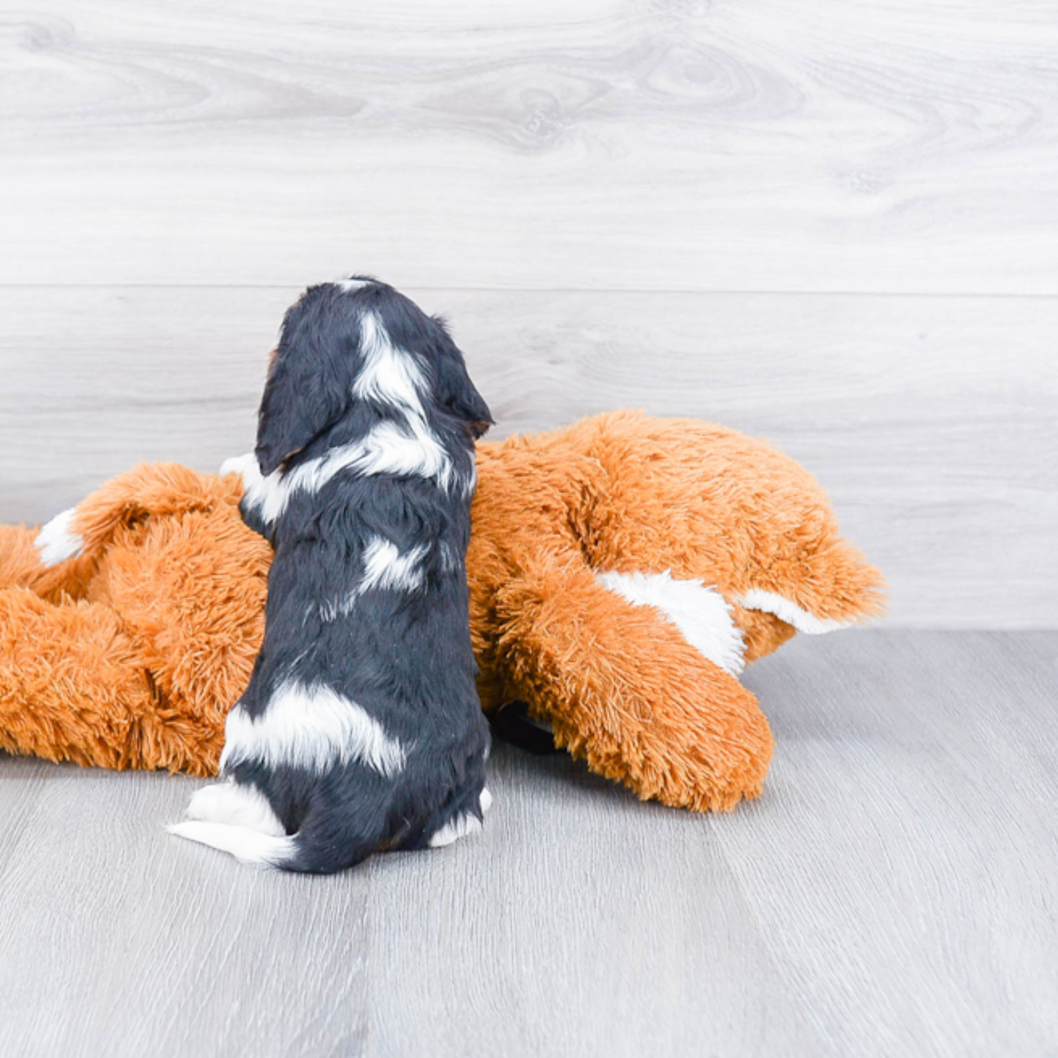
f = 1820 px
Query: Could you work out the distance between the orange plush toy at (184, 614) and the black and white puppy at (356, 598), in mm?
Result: 120 millimetres.
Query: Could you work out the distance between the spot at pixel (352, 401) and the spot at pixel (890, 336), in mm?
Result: 389 millimetres.
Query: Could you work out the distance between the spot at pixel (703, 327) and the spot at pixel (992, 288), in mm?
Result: 169 millimetres.
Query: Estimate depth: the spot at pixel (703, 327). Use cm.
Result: 105.8 centimetres.
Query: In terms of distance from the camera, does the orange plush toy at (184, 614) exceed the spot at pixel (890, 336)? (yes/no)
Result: No.
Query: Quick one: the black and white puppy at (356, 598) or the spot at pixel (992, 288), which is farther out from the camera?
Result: The spot at pixel (992, 288).
